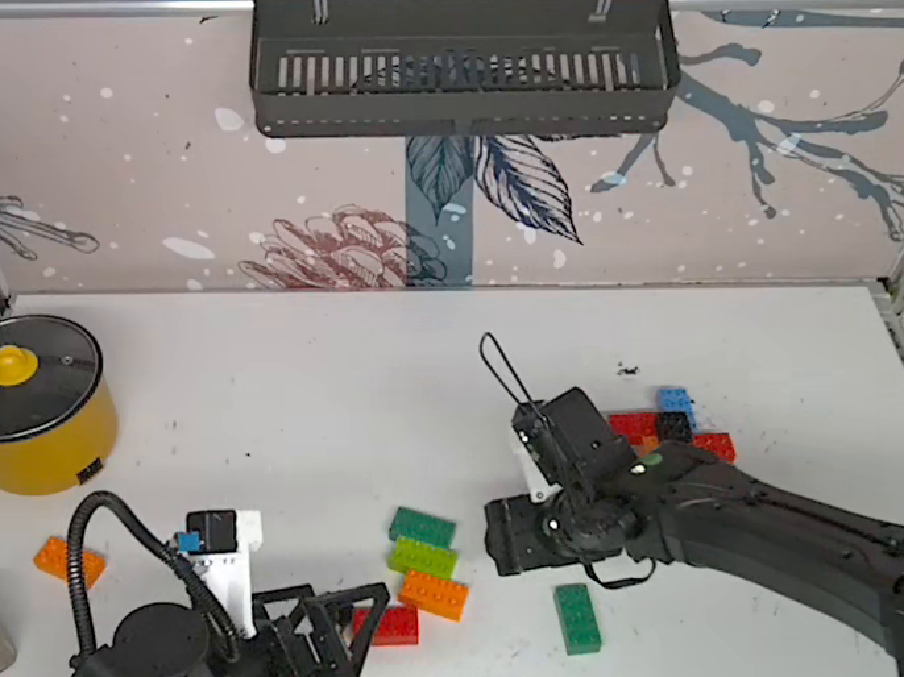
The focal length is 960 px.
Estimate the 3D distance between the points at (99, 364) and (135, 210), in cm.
24.9
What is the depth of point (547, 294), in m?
1.25
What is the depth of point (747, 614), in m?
0.95
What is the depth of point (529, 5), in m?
0.92
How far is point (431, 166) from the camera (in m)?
1.15
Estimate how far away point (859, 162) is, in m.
1.13
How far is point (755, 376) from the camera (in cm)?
115.6
